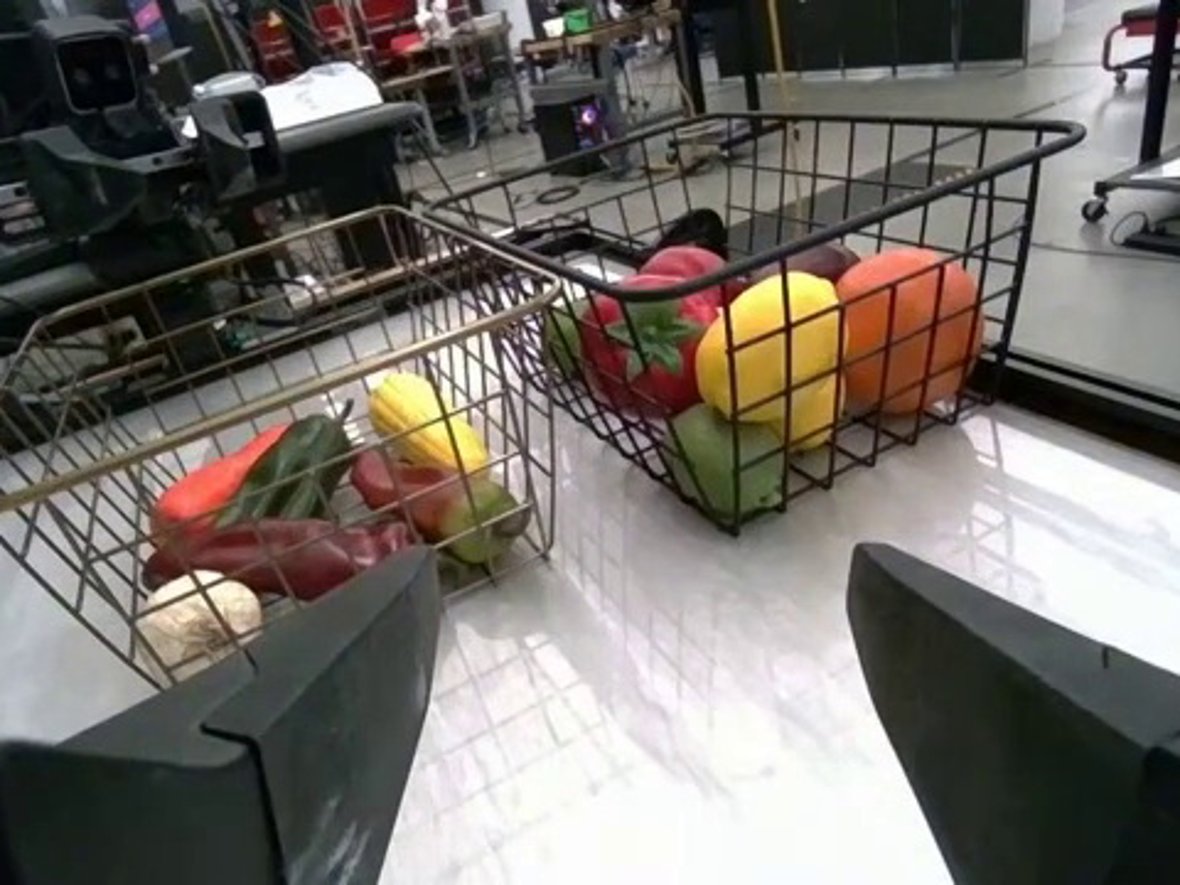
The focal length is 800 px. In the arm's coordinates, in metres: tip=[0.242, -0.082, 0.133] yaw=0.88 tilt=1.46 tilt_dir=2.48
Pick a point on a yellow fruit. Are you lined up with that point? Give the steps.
Yellow fruit: pixel (753, 315)
Going straight down, the gripper lands: below the image
Gap right in the image ≈ 0.059 m
Gap up in the image ≈ 0.227 m
Image right, in the arm's axes = (cos(yaw), sin(yaw)) = (cos(0.88), sin(0.88)) = (0.637, 0.771)
Image up, in the arm's axes = (-sin(yaw), cos(yaw)) = (-0.771, 0.637)
Move = gap right × image right + gap up × image up = 0.059 × (0.637, 0.771) + 0.227 × (-0.771, 0.637) = (-0.137, 0.190) m
Goal = tip + move = (0.242, -0.082) + (-0.137, 0.190) = (0.105, 0.108) m
Distance to move = √((-0.137)² + 0.190²) = 0.234 m
Lined up (within 0.02 m)? 0.234 ≥ 0.02, so no
